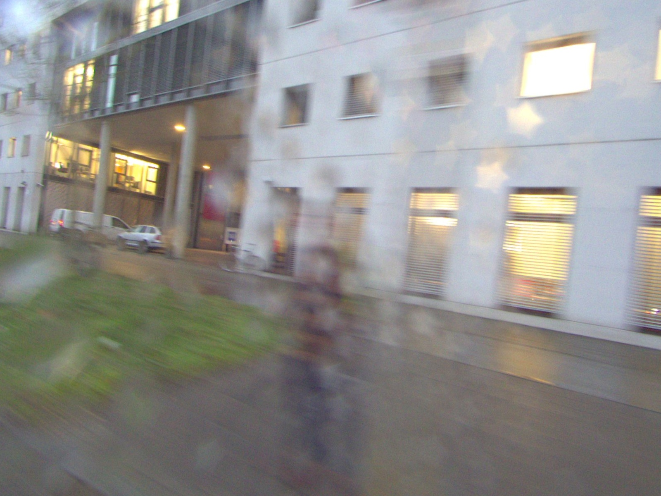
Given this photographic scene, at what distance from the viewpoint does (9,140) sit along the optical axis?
30.4m

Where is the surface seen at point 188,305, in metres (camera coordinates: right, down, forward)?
(-2.43, 0.95, 6.98)

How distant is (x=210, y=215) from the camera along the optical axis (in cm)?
4006

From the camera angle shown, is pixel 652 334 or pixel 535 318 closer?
pixel 652 334

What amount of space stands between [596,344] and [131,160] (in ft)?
118

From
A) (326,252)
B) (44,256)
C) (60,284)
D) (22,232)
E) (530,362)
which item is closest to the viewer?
(326,252)

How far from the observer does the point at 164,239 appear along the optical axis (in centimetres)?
2190

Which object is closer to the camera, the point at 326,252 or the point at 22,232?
the point at 326,252

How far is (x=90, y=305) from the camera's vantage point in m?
6.22

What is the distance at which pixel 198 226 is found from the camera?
127ft

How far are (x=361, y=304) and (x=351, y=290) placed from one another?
107 mm

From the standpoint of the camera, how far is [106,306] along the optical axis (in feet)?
20.7

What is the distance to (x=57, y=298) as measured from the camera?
688 cm

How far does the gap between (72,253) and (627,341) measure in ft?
40.6

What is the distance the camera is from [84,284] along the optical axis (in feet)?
27.8

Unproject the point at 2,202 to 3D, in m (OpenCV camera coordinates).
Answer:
(-24.26, -3.23, 30.40)

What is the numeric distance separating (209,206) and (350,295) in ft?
130

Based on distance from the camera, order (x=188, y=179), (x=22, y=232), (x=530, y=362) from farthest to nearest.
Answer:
(x=22, y=232) → (x=188, y=179) → (x=530, y=362)

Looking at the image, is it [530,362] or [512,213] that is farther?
[512,213]

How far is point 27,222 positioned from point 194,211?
1346cm

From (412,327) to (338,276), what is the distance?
5691 mm

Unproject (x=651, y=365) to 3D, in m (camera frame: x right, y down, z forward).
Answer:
(5.33, 1.88, 6.67)

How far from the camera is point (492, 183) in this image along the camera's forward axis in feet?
33.9
